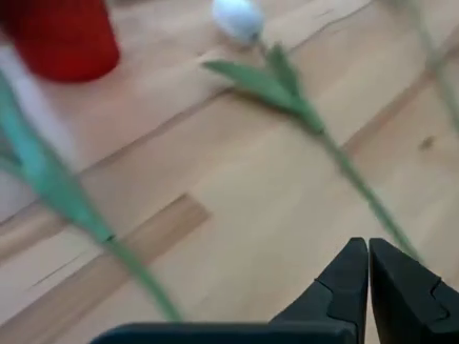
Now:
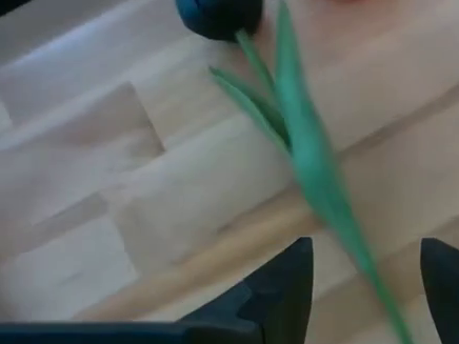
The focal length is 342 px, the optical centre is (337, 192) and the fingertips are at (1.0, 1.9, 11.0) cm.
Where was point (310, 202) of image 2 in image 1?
[52, 206]
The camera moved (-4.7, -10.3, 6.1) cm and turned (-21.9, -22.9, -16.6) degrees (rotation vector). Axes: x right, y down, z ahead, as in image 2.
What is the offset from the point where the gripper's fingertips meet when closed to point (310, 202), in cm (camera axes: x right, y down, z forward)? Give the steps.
Same point in image 1: (52, 206)
Lens distortion: small
Corrected for the turn = (52, 206) rotated by (21.9, 22.9, 16.6) degrees = (242, 25)
Shift in y = 25 - 202 = -177 px
Pixels from centre = 25 - 192 = -167 px
Depth = (focal length × move down - pixels from centre × move ahead) / shift = (342 × (-10.3) - (-167) × 6.1) / (-177) = (-3522.6 - (-1018.7)) / (-177) = -2503.9 / (-177) = 14.1 cm
Right of the camera = (x - centre x) × depth / focal length = (310 - 337) × 14.1 / 342 = -1.1 cm
Down from the camera = (y - centre y) × depth / focal length = (202 - 192) × 14.1 / 342 = 0.4 cm
From the fingertips = (right, down, depth) - fingertips = (-1.1, 0.4, 14.1) - (1.0, 1.9, 11.0) = (-2.1, -1.5, 3.1) cm
Between the fingers? no
